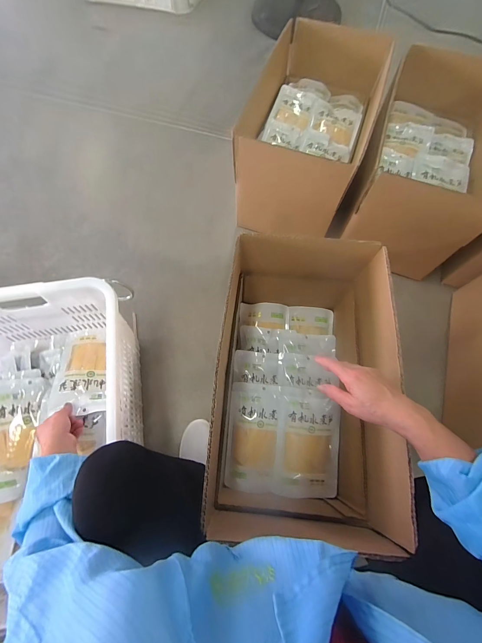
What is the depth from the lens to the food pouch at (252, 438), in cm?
72.2
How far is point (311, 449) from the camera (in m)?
0.692
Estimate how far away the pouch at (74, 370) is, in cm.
69.4
